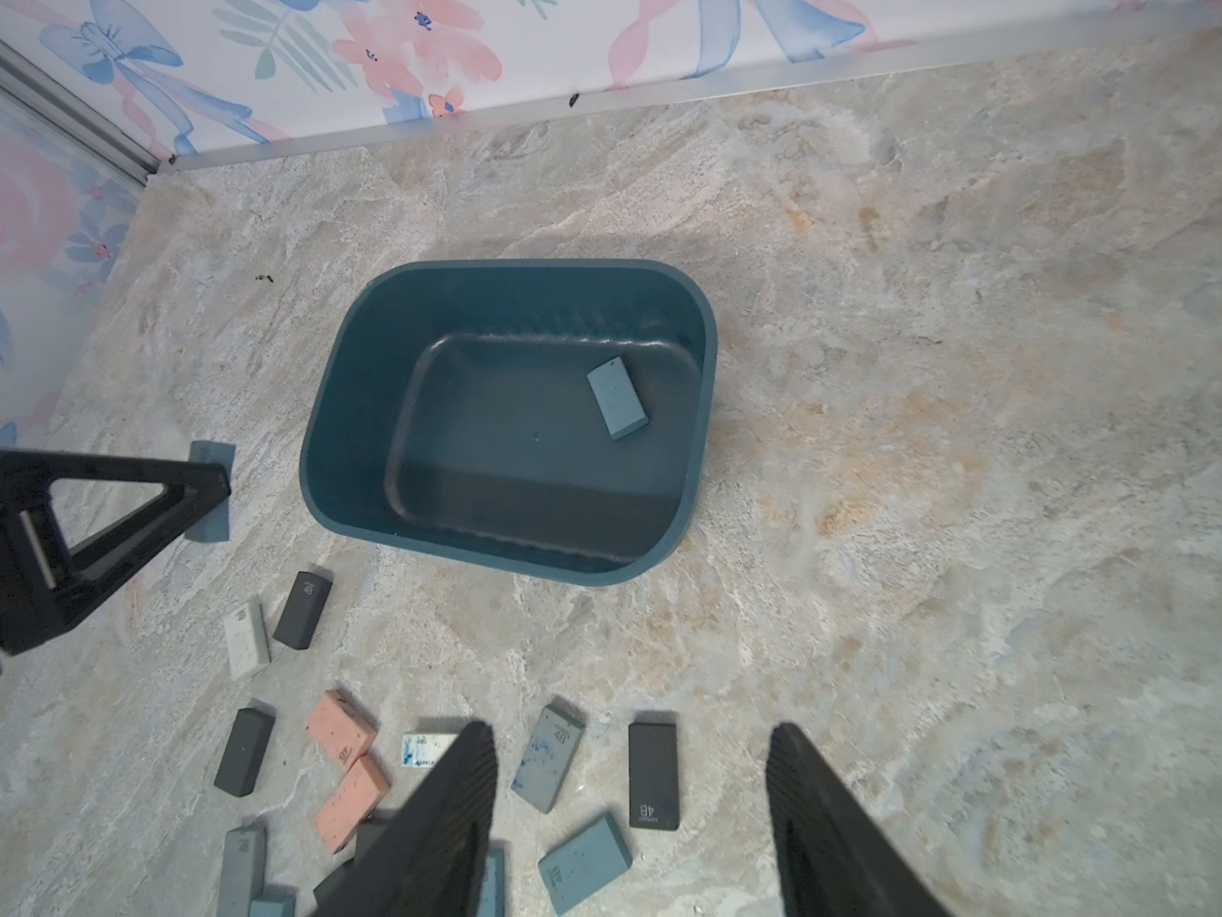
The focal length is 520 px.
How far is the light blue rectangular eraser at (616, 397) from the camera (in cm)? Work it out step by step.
Actual size ≈ 4.7 cm
Endpoints: (602, 364), (631, 432)
Size in the image = √((631 - 602)² + (432 - 364)²) = 74 px
Distance from the camera = focal length × actual size / size in the image = 520 × 4.7 / 74 = 33.0 cm
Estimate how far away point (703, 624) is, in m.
0.286
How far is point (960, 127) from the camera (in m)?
0.320
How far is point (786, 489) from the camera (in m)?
0.292
